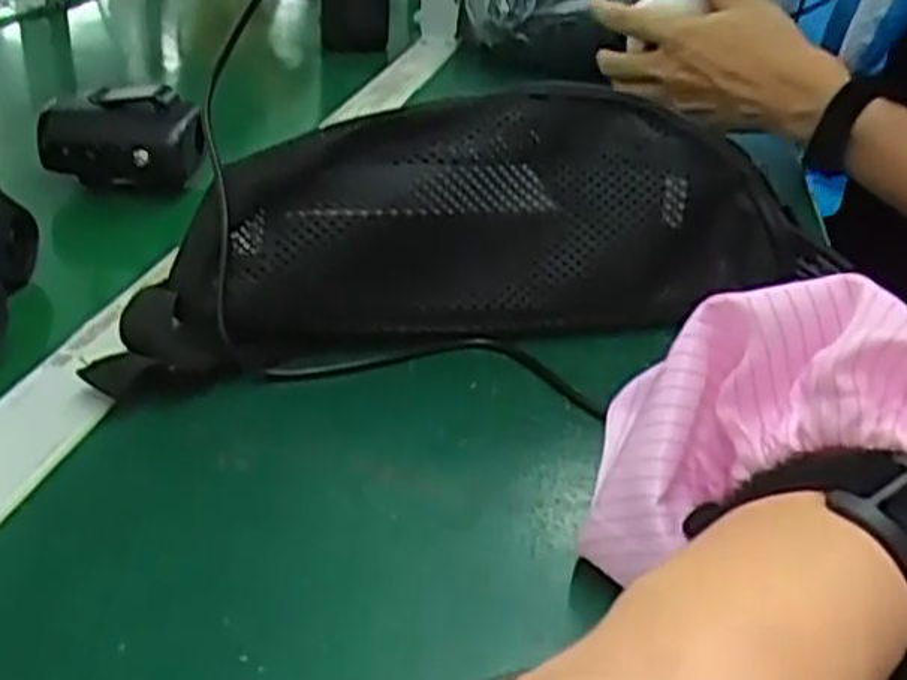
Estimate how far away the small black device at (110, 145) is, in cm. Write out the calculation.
Edges: (37, 140), (204, 141)
Real size ≈ 9.6 cm
Size in pixels = sqrt((204 - 37)^2 + (141 - 140)^2) = 167 px
Focal length ≈ 970 px
Depth = focal length * real size / size in pixels = 970 * 9.6 / 167 = 55.8 cm
